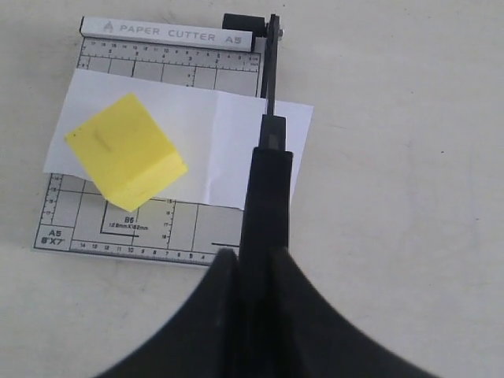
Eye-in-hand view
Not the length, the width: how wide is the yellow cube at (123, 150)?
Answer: Approx. 2.3 inches
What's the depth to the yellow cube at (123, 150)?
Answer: Approx. 11.0 inches
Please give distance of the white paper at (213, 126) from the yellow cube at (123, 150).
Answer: Approx. 3.6 inches
